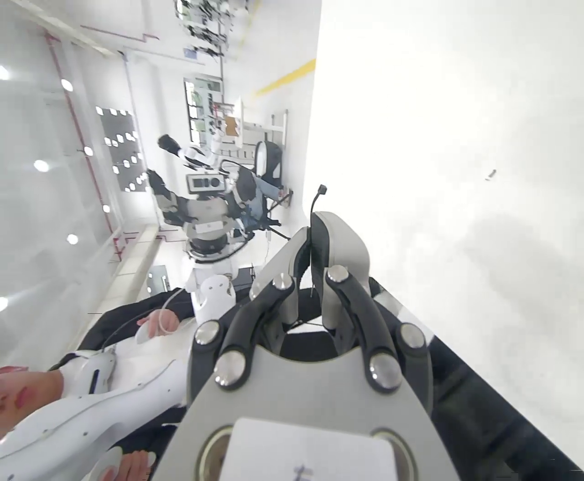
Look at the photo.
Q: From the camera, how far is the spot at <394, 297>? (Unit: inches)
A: ~14.1 in
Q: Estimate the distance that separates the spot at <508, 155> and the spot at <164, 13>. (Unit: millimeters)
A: ~7628 mm
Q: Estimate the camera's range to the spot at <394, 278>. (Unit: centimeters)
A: ~32.2 cm
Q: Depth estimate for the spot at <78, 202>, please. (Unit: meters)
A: ~4.895 m
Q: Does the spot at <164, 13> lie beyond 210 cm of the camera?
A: yes
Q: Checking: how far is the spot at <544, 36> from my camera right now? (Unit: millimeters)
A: ~164 mm
